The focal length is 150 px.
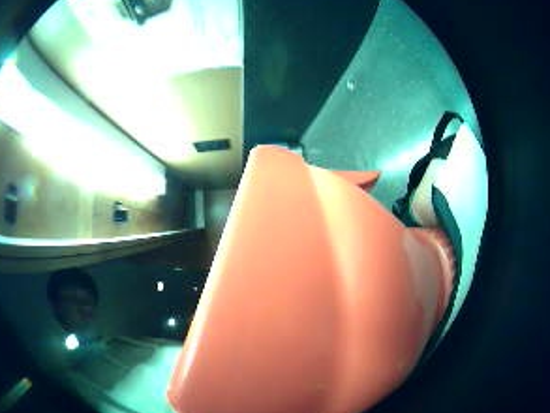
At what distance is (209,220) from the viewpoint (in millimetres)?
1042

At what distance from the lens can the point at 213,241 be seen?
104.6 centimetres

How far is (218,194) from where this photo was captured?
106.7 cm

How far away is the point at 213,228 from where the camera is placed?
1048mm

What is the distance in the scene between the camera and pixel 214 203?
105.7 cm
